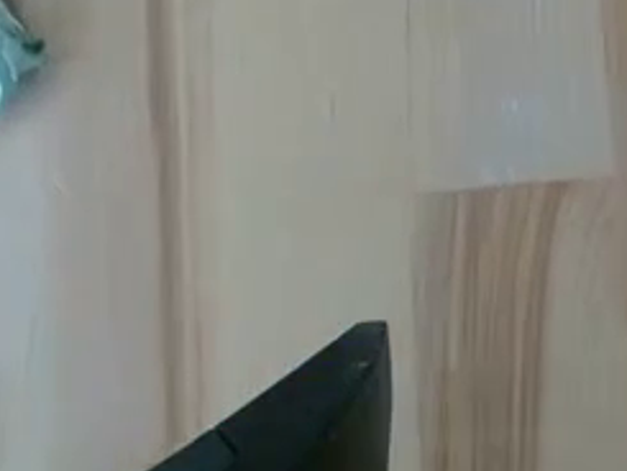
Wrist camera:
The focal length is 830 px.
the spot at pixel (159, 377) camera depth - 19.0 cm
the spot at pixel (221, 8) depth - 19.4 cm
shallower of the spot at pixel (612, 390) and the spot at pixel (136, 415) - the spot at pixel (612, 390)
measured depth of the spot at pixel (223, 167) - 19.0 cm
d(the spot at pixel (612, 390), the spot at pixel (531, 428)) - 1.8 cm
the spot at pixel (531, 428) distance from lens - 16.0 cm
the spot at pixel (571, 37) distance to camera - 16.4 cm
